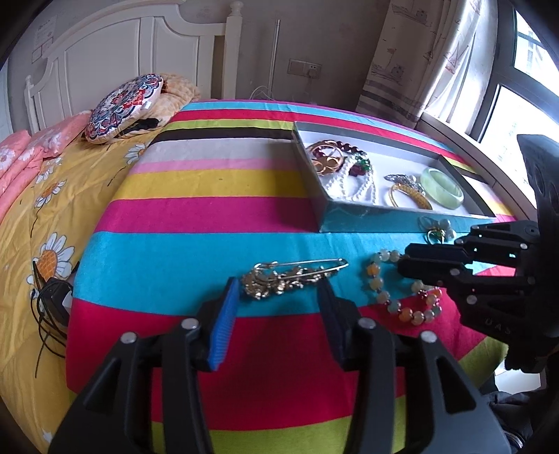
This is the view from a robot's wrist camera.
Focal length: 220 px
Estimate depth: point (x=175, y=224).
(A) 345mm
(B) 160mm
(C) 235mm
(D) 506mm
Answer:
B
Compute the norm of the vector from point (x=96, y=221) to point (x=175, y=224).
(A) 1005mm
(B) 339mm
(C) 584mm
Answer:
B
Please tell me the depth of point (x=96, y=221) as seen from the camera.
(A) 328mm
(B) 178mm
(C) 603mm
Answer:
A
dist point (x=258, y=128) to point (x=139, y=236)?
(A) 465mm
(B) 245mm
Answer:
B
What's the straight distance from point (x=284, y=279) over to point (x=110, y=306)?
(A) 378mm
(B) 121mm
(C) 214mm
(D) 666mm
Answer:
B
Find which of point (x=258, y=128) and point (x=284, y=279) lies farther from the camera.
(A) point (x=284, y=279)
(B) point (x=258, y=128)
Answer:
B
